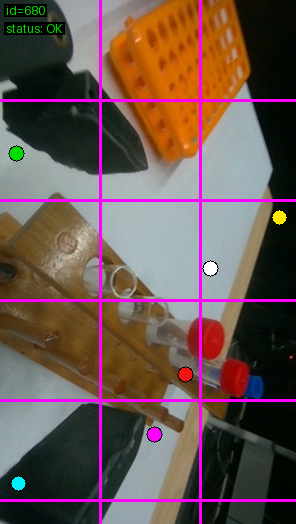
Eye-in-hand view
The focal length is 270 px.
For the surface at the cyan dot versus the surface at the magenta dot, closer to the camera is the surface at the cyan dot.
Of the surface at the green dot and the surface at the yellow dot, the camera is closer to the surface at the green dot.
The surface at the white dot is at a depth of 40.1 cm.
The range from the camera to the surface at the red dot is 20.1 cm.
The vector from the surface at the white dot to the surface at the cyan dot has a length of 36.3 cm.
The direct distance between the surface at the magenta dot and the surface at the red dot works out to 15.2 cm.
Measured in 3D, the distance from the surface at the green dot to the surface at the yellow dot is 163.0 cm.
